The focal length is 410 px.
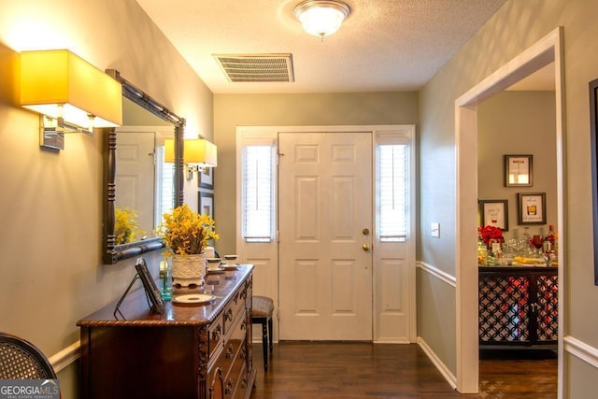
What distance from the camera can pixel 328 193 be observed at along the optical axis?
410cm

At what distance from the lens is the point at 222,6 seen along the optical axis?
2.30 meters

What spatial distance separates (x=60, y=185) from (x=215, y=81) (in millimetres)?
2397

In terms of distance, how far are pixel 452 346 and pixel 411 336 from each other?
99 cm

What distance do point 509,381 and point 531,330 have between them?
1.79 ft

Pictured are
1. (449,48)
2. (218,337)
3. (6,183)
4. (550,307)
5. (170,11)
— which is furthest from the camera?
(550,307)

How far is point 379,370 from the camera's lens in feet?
11.1

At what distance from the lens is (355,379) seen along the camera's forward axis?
3.20 metres

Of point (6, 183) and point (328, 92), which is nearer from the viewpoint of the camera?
point (6, 183)

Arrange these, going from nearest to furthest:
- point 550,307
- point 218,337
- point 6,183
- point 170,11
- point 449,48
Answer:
point 6,183 < point 218,337 < point 170,11 < point 449,48 < point 550,307

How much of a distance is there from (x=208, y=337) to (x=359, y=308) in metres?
2.67

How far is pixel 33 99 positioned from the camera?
4.30 feet

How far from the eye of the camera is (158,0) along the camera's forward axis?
222 centimetres

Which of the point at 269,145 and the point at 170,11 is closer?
the point at 170,11

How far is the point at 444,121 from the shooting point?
3.33 metres

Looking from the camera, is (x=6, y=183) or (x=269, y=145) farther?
(x=269, y=145)

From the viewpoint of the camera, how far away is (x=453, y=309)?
309 centimetres

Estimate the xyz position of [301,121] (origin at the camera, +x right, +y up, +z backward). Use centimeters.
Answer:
(2, 78, -410)

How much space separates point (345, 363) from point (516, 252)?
1962 millimetres

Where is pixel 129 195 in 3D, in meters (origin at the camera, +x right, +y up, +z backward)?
(-0.86, 0.02, -2.07)

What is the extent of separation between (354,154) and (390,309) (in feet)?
5.21

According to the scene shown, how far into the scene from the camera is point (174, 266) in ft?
7.29

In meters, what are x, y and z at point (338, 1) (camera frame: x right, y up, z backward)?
(0.22, 1.08, -2.24)
